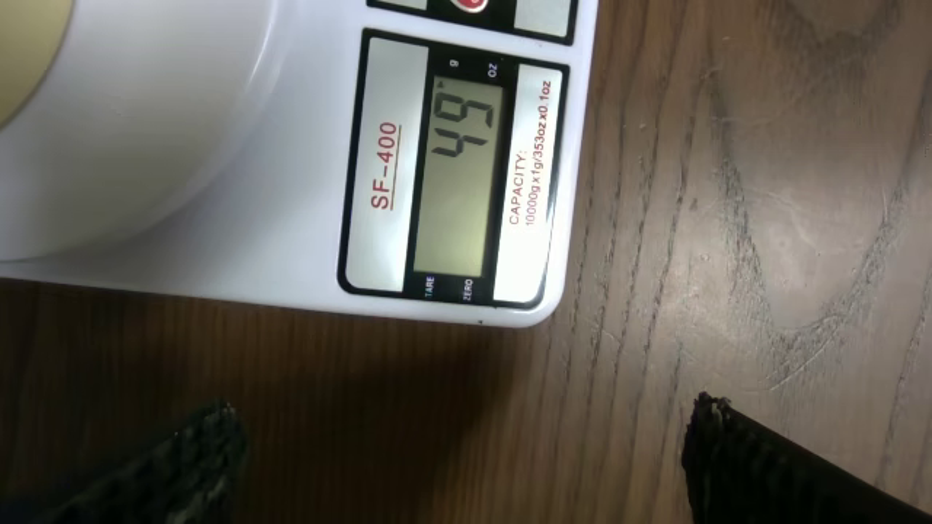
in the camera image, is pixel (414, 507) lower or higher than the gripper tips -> lower
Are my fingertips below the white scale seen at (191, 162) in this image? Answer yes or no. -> yes
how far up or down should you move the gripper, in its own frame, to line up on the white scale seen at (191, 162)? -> up 4.6 centimetres
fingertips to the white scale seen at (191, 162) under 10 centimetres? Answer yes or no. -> yes
